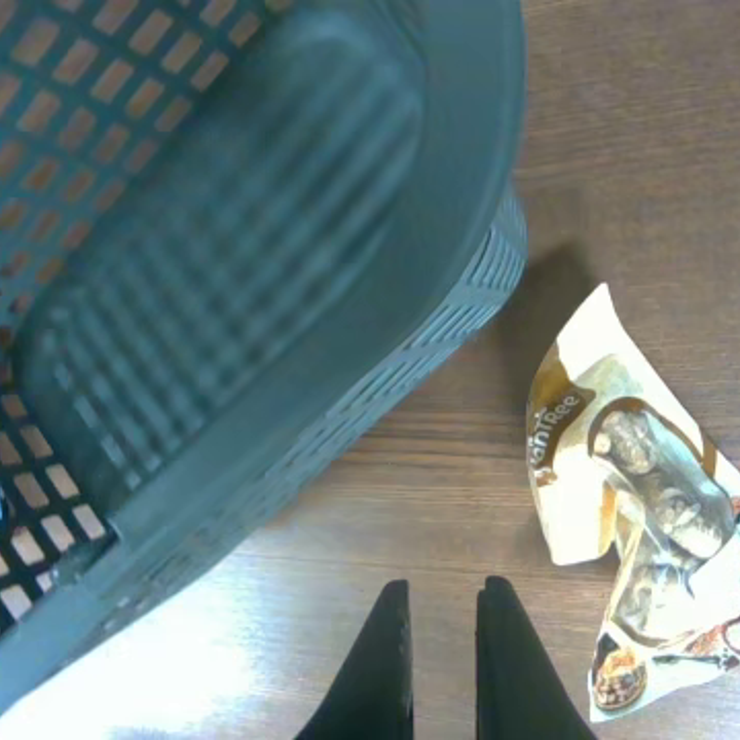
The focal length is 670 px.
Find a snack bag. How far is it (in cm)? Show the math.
Position in the image: (642, 492)
Opposite edges: (574, 314), (717, 676)
Size in pixels = √((717 − 574)² + (676 − 314)²) = 389 px
Real size ≈ 20.1 cm
Distance from the camera = focal length × real size ÷ size in pixels = 670 × 20.1 ÷ 389 = 34.6 cm
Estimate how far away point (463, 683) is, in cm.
43.3
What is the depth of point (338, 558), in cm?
45.7
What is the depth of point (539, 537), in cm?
41.3
